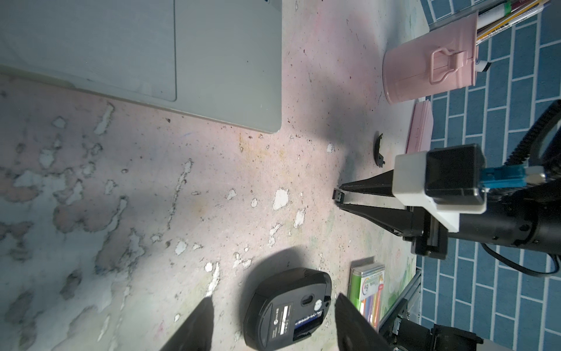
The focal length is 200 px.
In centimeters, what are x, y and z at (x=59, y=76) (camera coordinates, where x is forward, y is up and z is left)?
(8.0, 4.3, 8.7)

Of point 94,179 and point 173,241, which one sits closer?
point 94,179

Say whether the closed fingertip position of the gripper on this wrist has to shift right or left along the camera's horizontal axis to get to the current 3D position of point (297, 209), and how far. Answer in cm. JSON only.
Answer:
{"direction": "right", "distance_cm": 2.3}

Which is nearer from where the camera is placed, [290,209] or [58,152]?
[58,152]

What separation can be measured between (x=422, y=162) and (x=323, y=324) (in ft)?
0.706

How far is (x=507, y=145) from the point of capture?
51.9 centimetres

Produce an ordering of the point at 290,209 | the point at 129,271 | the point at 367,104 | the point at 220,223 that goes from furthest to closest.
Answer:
the point at 367,104 → the point at 290,209 → the point at 220,223 → the point at 129,271

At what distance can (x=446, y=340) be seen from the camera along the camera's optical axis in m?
0.379

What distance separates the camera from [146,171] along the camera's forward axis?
0.358 feet

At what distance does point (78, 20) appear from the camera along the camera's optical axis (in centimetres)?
8.3

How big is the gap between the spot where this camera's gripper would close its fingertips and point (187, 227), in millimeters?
69

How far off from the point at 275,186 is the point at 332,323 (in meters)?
0.206

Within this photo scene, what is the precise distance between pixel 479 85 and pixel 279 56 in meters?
0.710

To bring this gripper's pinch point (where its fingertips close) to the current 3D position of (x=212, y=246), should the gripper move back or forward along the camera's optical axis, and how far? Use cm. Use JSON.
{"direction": "forward", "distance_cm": 4.5}

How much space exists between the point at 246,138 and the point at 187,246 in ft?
0.275

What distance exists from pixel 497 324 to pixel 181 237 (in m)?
0.860

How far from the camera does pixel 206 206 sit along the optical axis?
0.134 metres

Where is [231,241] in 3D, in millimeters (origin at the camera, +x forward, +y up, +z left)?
(150, -38, 33)

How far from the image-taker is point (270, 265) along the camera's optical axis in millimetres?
181

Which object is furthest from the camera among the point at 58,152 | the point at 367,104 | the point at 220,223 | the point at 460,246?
the point at 460,246

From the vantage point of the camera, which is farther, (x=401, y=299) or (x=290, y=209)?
(x=401, y=299)

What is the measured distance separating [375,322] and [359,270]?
11.6 centimetres

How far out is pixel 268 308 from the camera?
0.496 feet

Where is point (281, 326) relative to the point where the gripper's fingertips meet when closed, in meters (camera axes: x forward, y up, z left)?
(0.066, -0.056, -0.006)

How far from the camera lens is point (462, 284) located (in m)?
0.592

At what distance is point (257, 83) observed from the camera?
149 mm

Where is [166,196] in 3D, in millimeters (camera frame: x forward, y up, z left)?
(117, -5, 64)
